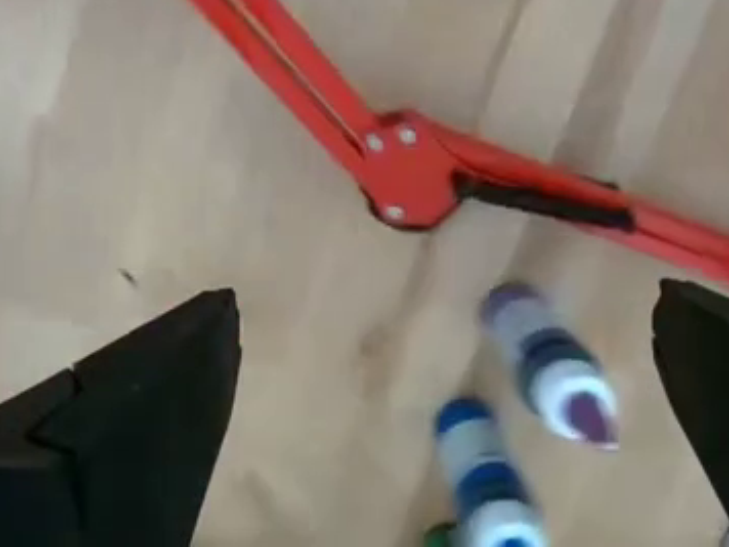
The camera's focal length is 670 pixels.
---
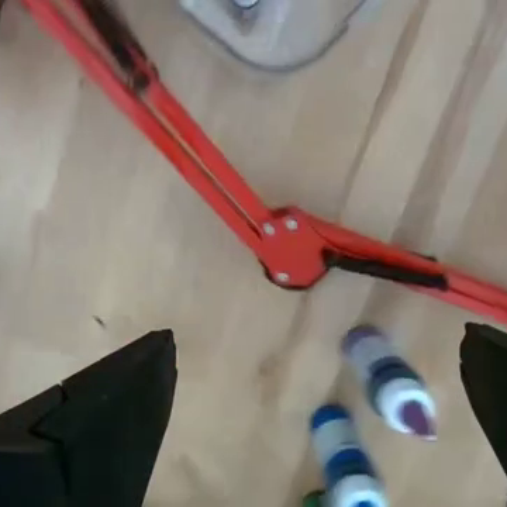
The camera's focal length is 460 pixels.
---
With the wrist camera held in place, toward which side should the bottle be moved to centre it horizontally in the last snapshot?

left

